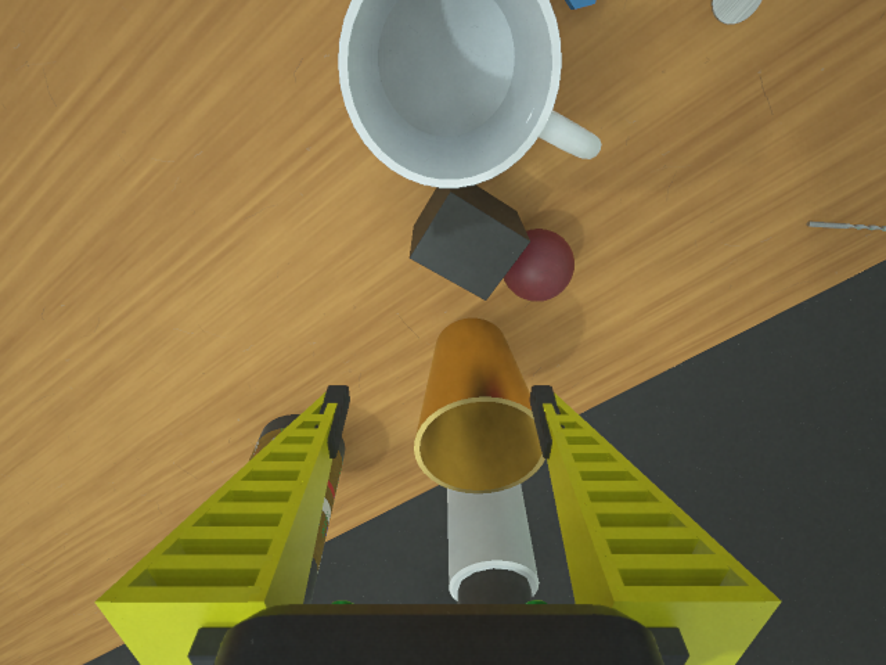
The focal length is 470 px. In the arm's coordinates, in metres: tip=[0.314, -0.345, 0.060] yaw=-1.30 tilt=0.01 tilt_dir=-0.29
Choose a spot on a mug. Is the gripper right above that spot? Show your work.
Mug: pixel (454, 86)
Spot straight below the gripper: (439, 273)
Gap right in the image ≈ 0.009 m
Gap up in the image ≈ 0.085 m
Image right, in the arm's axes = (cos(yaw), sin(yaw)) = (cos(-1.30), sin(-1.30)) = (0.267, -0.964)
Image up, in the arm's axes = (-sin(yaw), cos(yaw)) = (0.964, 0.267)
Move = gap right * image right + gap up * image up = 0.009 * (0.267, -0.964) + 0.085 * (0.964, 0.267) = (0.084, 0.014) m
Target = tip + move = (0.314, -0.345) + (0.084, 0.014) = (0.398, -0.331) m
Distance to move = sqrt(0.084^2 + 0.014^2) = 0.085 m
Lined up (within 0.02 m)? 0.085 >= 0.02, so no
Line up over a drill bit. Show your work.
Drill bit: pixel (843, 226)
Spot straight below the gripper: (439, 273)
Gap right in the image ≈ 0.247 m
Gap up in the image ≈ 0.009 m
Image right, in the arm's axes = (cos(yaw), sin(yaw)) = (cos(-1.30), sin(-1.30)) = (0.267, -0.964)
Image up, in the arm's axes = (-sin(yaw), cos(yaw)) = (0.964, 0.267)
Move = gap right * image right + gap up * image up = 0.247 * (0.267, -0.964) + 0.009 * (0.964, 0.267) = (0.075, -0.236) m
Target = tip + move = (0.314, -0.345) + (0.075, -0.236) = (0.389, -0.581) m
Distance to move = sqrt(0.075^2 + (-0.236)^2) = 0.248 m
Lined up before the move (within 0.02 m)? 0.248 >= 0.02, so no
